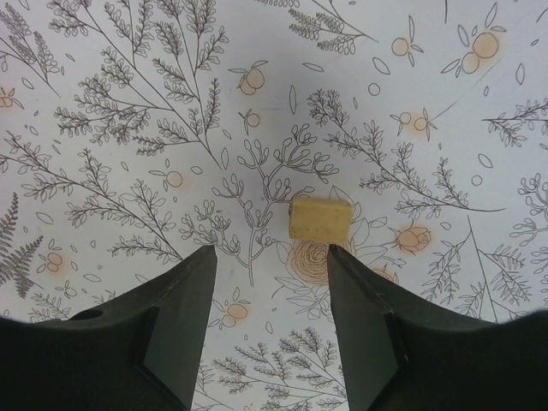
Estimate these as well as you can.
[INFO] depth of pixel (133, 107): 7 inches
[INFO] pixel (131, 277) depth estimate: 8 inches
[INFO] depth to pixel (241, 174): 7 inches
[INFO] est. distance pixel (348, 301) to pixel (131, 277): 6 inches
[INFO] closer one (pixel (221, 115), pixel (348, 301)): pixel (348, 301)
